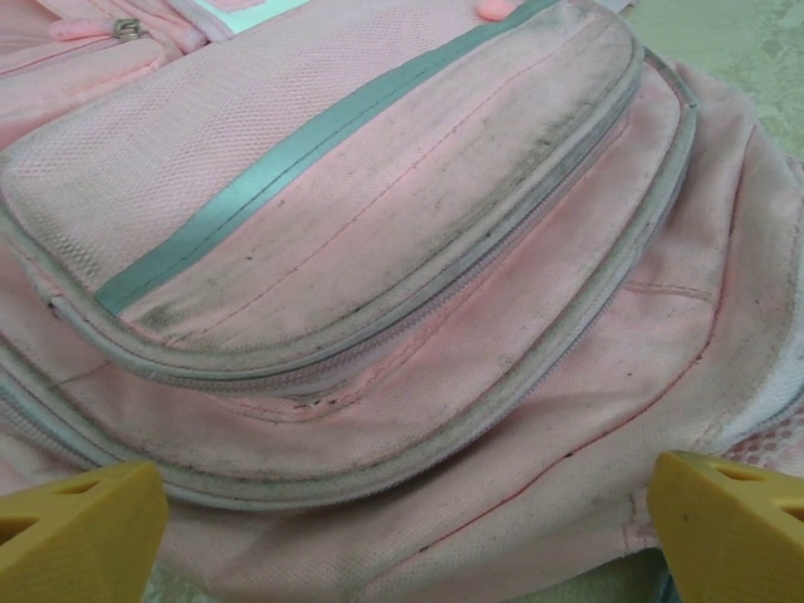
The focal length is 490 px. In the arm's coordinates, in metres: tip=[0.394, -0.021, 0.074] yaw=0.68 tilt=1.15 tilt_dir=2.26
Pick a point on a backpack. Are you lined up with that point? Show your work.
Backpack: pixel (378, 251)
Spot straight below the gripper: (410, 526)
Error right in the image ≈ -0.007 m
Error up in the image ≈ 0.057 m
Image right, in the arm's axes = (cos(yaw), sin(yaw)) = (cos(0.68), sin(0.68)) = (0.778, 0.629)
Image up, in the arm's axes = (-sin(yaw), cos(yaw)) = (-0.629, 0.778)
Move = error right * image right + error up * image up = -0.007 * (0.778, 0.629) + 0.057 * (-0.629, 0.778) = (-0.041, 0.040) m
Target = tip + move = (0.394, -0.021) + (-0.041, 0.040) = (0.353, 0.019) m
Length of the move = sqrt((-0.041)^2 + 0.040^2) = 0.057 m
Lined up (within 0.02 m)? 0.057 >= 0.02, so no
